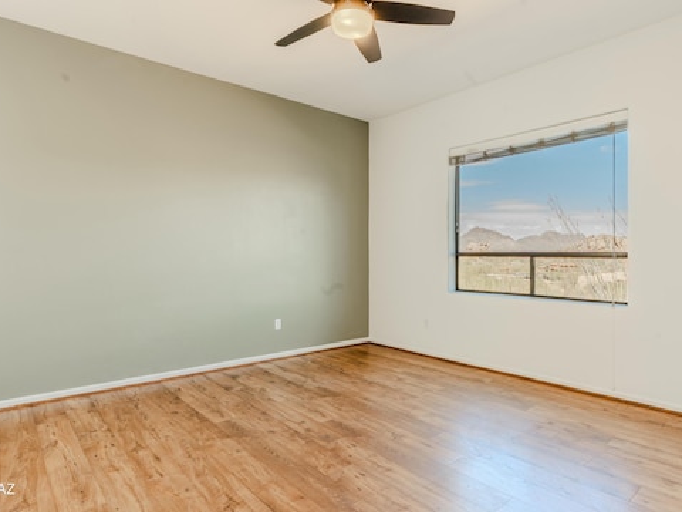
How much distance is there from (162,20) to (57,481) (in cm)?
301

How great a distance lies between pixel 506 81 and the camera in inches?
154

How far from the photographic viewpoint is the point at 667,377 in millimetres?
2919

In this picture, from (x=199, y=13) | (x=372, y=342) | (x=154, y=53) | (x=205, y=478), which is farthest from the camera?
(x=372, y=342)

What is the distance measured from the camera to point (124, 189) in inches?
146

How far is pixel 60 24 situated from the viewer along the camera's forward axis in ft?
10.8

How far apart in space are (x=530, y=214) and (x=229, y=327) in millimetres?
3153

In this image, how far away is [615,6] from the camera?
2.76 metres

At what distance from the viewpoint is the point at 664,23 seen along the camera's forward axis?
2901mm

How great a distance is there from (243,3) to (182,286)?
7.96 ft

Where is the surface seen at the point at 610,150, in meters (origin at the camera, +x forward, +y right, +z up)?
(3.31, 2.19, 0.86)

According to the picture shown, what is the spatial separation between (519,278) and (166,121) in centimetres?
361

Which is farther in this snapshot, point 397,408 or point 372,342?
point 372,342

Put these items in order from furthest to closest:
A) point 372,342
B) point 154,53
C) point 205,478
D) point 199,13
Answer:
point 372,342
point 154,53
point 199,13
point 205,478

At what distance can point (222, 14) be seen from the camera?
305 centimetres

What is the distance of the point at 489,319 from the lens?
408 cm

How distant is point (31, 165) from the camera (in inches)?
130

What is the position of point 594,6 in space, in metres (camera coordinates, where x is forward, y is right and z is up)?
(2.77, 1.73, 1.69)

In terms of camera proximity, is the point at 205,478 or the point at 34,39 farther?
the point at 34,39

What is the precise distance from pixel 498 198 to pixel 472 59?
136 cm

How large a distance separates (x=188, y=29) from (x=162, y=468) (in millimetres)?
3009

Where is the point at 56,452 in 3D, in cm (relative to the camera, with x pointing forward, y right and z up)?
(251, -162, -113)

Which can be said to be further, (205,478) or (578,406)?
(578,406)
